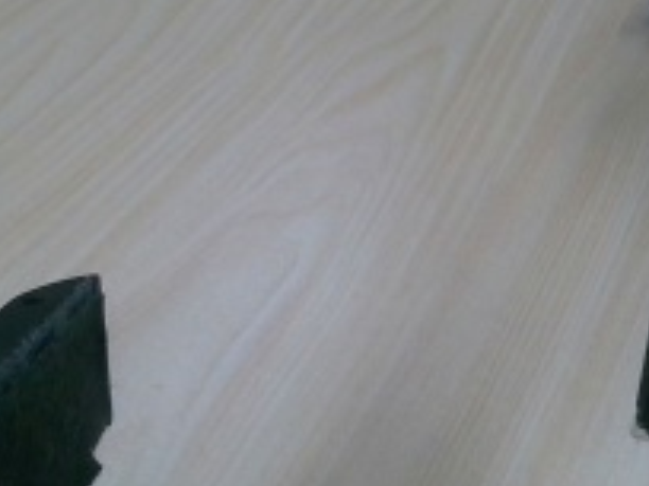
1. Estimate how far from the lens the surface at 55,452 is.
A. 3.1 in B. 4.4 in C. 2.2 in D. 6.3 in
A
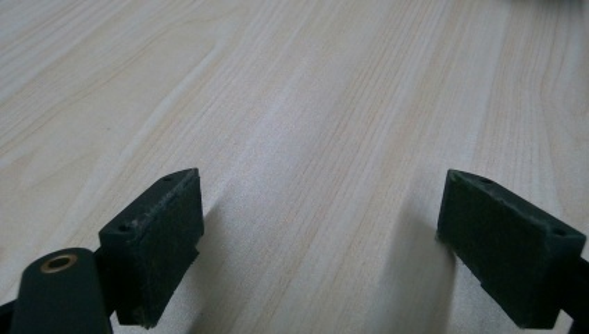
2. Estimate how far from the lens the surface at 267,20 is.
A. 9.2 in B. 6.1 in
B
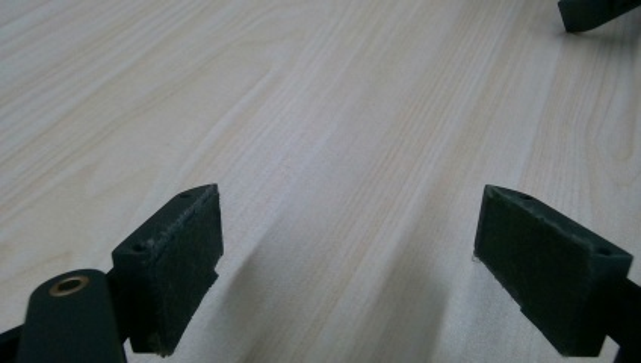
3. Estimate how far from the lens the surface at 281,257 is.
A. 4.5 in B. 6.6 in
A
